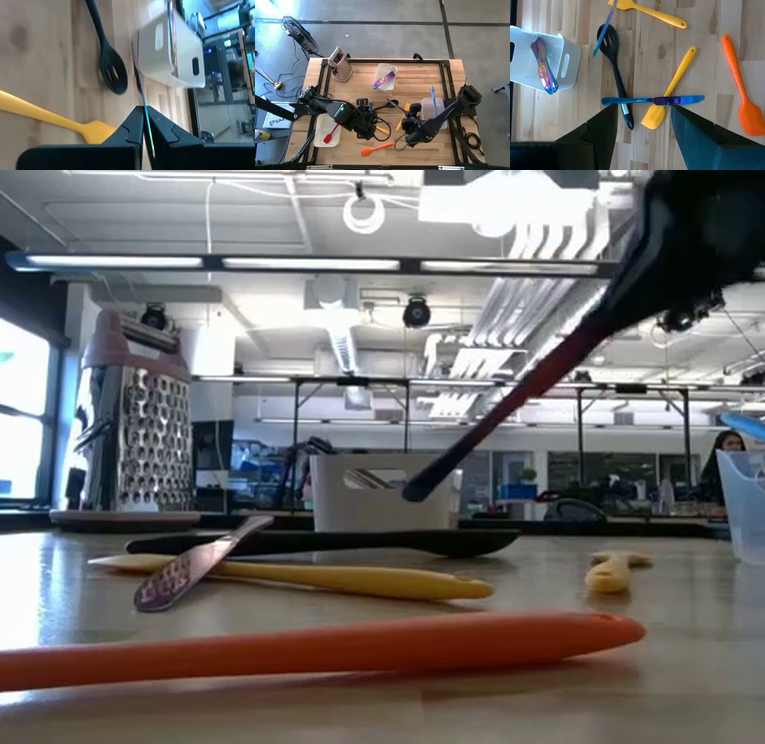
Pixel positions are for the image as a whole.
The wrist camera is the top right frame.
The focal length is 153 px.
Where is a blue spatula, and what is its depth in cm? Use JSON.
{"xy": [652, 100], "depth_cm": 34.3}
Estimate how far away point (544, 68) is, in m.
0.369
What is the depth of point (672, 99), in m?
0.335
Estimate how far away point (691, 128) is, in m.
0.076
